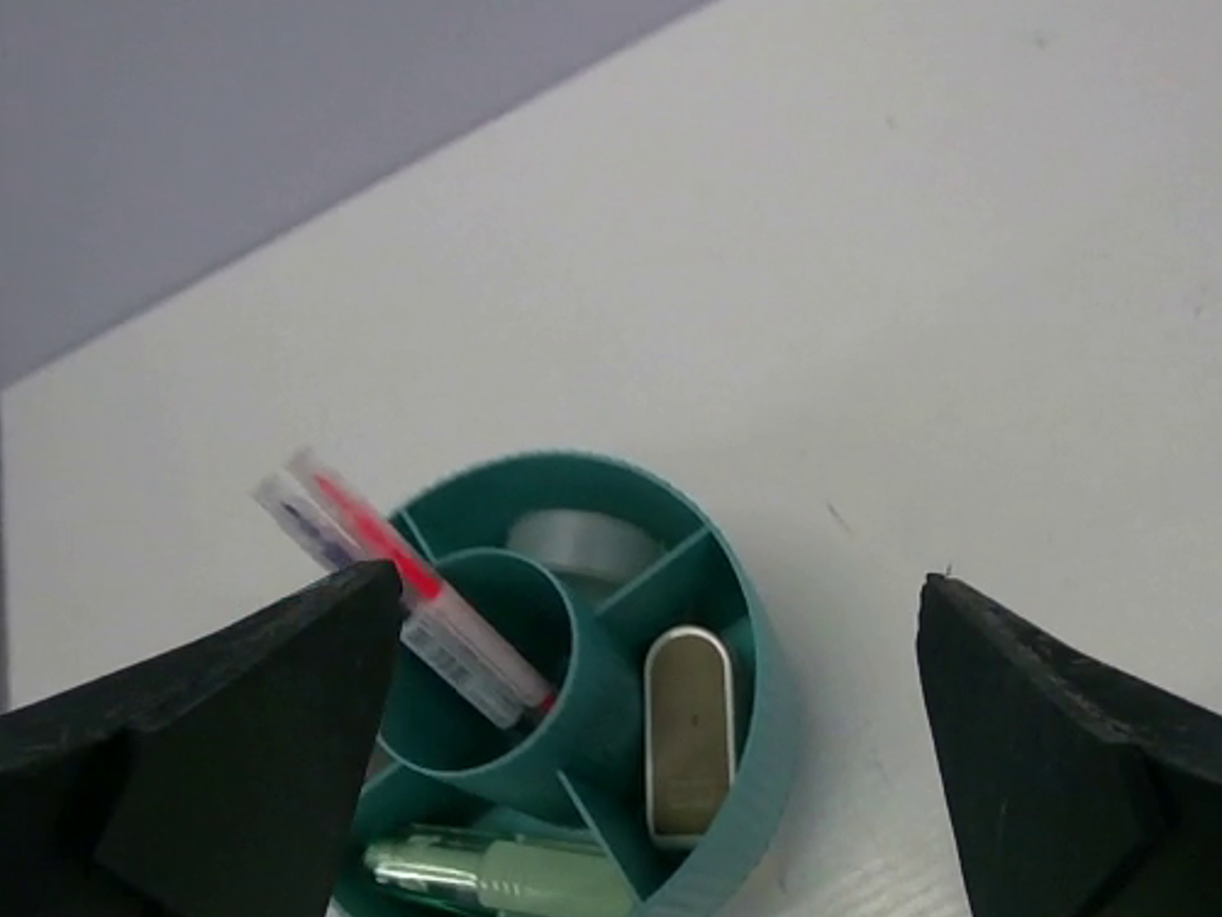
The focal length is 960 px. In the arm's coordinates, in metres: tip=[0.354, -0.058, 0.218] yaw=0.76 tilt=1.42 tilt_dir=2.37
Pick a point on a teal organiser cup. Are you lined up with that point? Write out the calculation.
Teal organiser cup: at (574, 779)
Spot straight below the gripper: (830, 840)
Gap right in the picture: about -0.057 m
Gap up in the picture: about 0.003 m
Picture right, in the arm's axes = (cos(yaw), sin(yaw)) = (cos(0.76), sin(0.76)) = (0.725, 0.689)
Picture up, in the arm's axes = (-sin(yaw), cos(yaw)) = (-0.689, 0.725)
Move = gap right * picture right + gap up * picture up = -0.057 * (0.725, 0.689) + 0.003 * (-0.689, 0.725) = (-0.043, -0.037) m
New position = tip + move = (0.354, -0.058) + (-0.043, -0.037) = (0.311, -0.095) m
Distance to move = sqrt((-0.043)^2 + (-0.037)^2) = 0.057 m
Lined up (within 0.02 m)? 0.057 >= 0.02, so no
